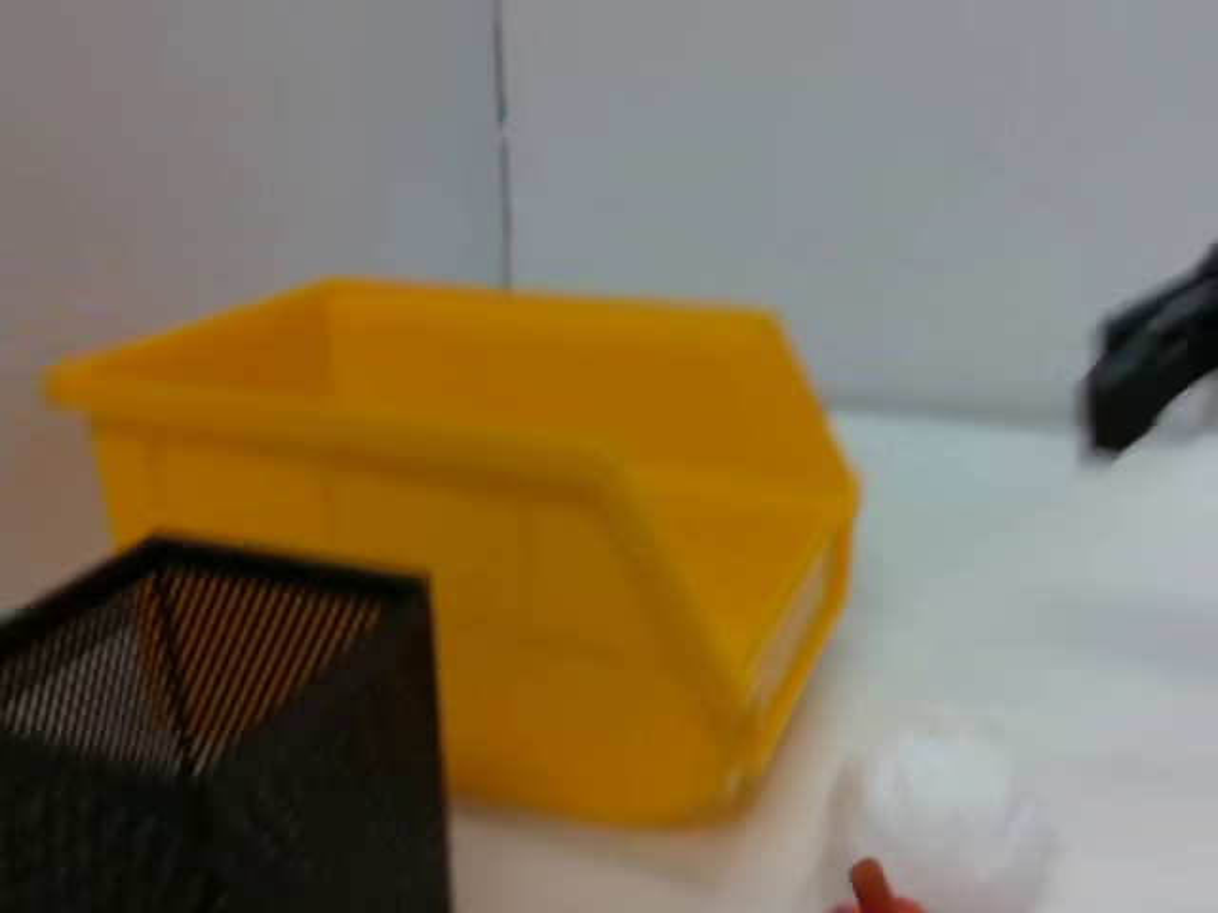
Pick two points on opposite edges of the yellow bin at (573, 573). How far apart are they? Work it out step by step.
Actual span ≈ 23.8 cm
Edge pixels: (111, 521), (845, 580)
Apparent span = √((845 − 111)² + (580 − 521)²) = 736 px
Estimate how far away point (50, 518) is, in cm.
42.9
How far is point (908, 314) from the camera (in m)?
0.66
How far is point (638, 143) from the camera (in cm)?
68.4
